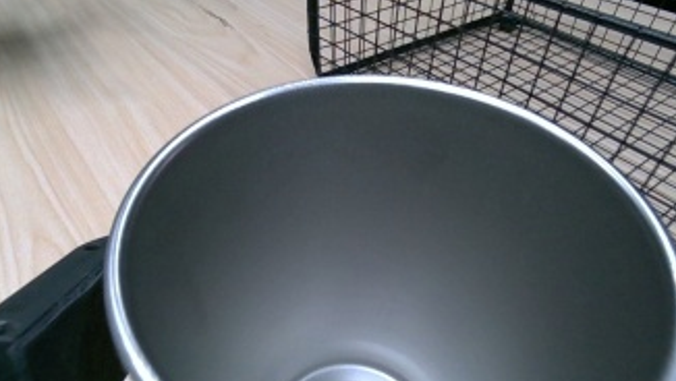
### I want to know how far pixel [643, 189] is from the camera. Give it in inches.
9.6 in.

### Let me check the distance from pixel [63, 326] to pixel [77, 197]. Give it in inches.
7.8 in.

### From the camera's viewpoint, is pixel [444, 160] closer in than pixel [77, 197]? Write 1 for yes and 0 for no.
1

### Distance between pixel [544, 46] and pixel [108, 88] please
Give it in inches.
13.0 in.

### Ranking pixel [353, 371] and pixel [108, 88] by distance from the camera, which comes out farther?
Pixel [108, 88].

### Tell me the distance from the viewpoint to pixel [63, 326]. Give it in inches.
2.4 in.

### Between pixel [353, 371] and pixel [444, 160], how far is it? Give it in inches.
2.9 in.

